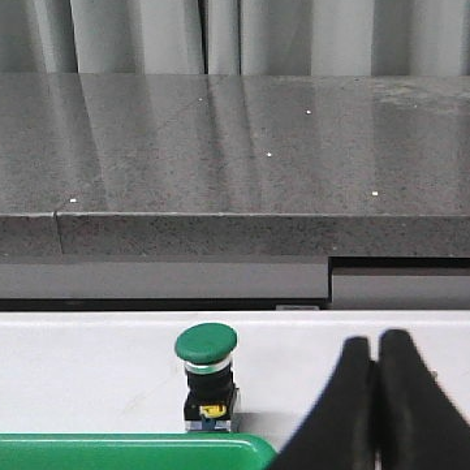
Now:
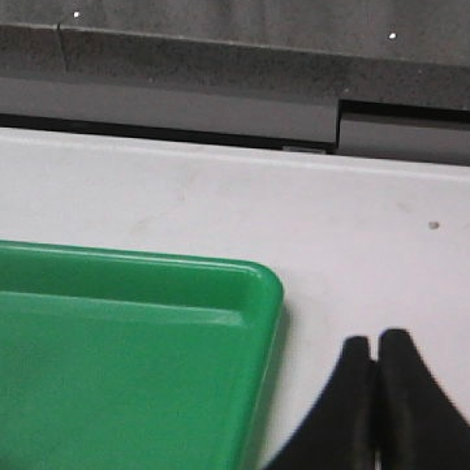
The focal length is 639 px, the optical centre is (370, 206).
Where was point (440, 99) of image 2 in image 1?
[426, 249]
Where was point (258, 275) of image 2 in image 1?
[253, 448]
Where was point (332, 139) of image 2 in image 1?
[325, 295]
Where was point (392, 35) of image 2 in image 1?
[374, 193]
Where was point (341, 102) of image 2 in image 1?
[331, 259]
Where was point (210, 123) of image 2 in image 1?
[203, 290]
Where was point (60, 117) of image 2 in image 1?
[55, 299]
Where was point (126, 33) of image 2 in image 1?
[121, 213]
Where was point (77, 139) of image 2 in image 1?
[71, 319]
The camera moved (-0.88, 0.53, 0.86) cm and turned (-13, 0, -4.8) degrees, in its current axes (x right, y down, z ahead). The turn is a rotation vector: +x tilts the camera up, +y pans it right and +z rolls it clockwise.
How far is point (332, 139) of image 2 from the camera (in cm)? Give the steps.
Match in image 1: (325, 295)
Lens distortion: small
With the camera's turn undone = (325, 295) rotated by (13, 0, 4.8) degrees = (324, 145)
Disparity in x = 324 − 332 = -8 px, too small to triangulate
Estimated depth ≈ 57.0 cm
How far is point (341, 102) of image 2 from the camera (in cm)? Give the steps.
Match in image 1: (331, 259)
Lens distortion: small
With the camera's turn undone = (331, 259) rotated by (13, 0, 4.8) degrees = (332, 110)
Disparity in x = 332 − 341 = -9 px, too small to triangulate
Estimated depth ≈ 55.2 cm
